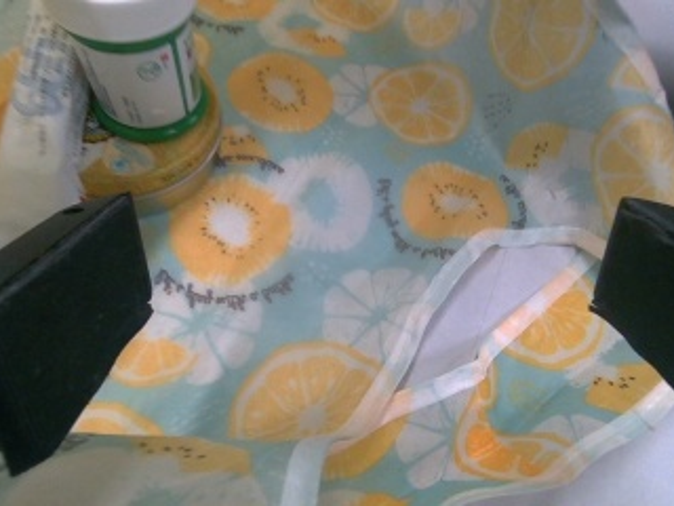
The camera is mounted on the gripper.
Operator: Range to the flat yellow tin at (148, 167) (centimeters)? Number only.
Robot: 15.6
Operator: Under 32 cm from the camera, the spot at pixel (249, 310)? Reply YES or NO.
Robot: YES
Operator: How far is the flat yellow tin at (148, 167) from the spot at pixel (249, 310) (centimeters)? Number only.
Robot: 6.0
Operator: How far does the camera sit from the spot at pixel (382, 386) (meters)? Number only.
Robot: 0.157
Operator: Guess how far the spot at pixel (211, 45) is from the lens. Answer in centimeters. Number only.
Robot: 21.7
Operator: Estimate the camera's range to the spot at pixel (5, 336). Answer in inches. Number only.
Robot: 2.2
